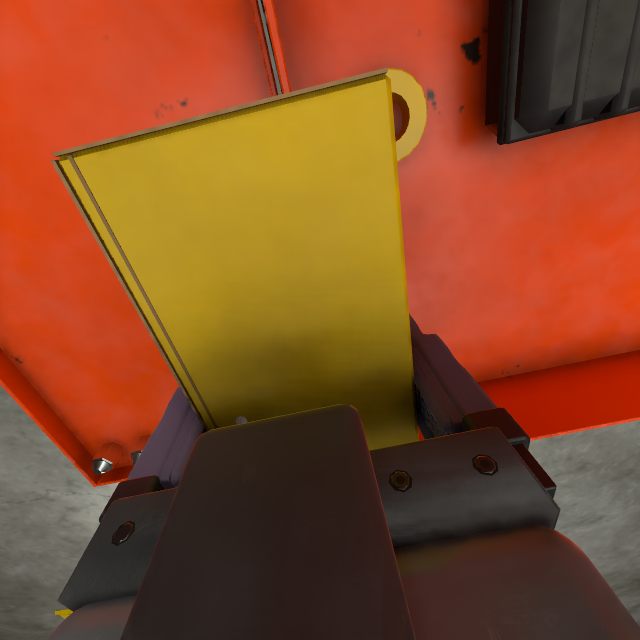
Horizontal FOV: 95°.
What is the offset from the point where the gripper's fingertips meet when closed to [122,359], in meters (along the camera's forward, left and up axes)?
(0.124, 0.184, -0.022)

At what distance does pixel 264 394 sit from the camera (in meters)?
0.10

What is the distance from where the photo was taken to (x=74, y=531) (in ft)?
6.57

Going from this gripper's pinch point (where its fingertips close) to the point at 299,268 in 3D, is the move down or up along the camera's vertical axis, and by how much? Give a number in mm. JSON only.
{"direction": "up", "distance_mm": 30}

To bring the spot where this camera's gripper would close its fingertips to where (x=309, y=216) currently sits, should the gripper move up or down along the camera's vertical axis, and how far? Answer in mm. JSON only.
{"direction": "up", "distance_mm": 42}

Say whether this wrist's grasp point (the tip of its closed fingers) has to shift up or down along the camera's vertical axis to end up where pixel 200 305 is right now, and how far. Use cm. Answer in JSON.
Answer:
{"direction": "up", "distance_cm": 2.0}

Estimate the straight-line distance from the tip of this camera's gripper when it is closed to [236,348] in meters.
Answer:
0.07

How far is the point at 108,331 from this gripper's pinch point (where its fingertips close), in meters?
0.22

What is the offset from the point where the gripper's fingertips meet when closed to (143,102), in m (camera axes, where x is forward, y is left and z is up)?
(0.036, 0.111, 0.159)

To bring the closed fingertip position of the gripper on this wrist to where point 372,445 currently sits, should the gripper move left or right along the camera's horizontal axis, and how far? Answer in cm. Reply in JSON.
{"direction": "right", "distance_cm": 2.7}

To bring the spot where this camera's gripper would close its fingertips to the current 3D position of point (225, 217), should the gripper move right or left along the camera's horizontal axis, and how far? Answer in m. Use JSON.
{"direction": "left", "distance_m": 0.019}

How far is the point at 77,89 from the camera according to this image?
7.43 inches

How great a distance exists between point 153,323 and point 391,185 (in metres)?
0.08

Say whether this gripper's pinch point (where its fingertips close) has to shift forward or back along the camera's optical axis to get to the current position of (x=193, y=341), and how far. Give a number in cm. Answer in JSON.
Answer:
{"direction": "back", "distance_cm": 6.7}

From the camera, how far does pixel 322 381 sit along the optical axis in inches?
3.99

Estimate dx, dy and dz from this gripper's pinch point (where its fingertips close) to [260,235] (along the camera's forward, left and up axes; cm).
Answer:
(-8.0, 1.0, 3.8)

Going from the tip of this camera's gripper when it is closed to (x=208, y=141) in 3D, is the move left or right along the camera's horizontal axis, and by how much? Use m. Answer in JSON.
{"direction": "left", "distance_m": 0.020}

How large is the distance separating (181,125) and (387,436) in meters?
0.12

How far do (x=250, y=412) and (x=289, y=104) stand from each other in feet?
0.30

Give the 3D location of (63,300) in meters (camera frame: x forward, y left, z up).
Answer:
(0.252, 0.220, 0.017)
